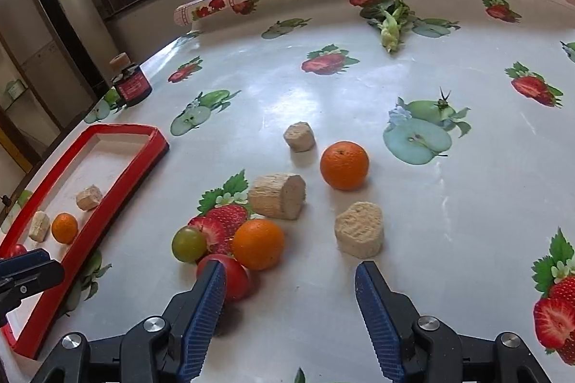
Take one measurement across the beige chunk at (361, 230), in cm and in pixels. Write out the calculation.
Physical span ≈ 2.8 cm
Edge pixels: (334, 230), (383, 230)
Span in pixels = 383 - 334 = 49 px
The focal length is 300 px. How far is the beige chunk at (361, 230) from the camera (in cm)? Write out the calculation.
Distance from the camera = focal length · physical span / span in pixels = 300 · 2.8 / 49 = 17.1 cm
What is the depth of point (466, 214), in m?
0.179
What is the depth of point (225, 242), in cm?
22.0
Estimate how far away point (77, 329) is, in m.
0.196
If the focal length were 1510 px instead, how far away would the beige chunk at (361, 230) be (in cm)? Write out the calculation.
Distance from the camera = focal length · physical span / span in pixels = 1510 · 2.8 / 49 = 86.3 cm
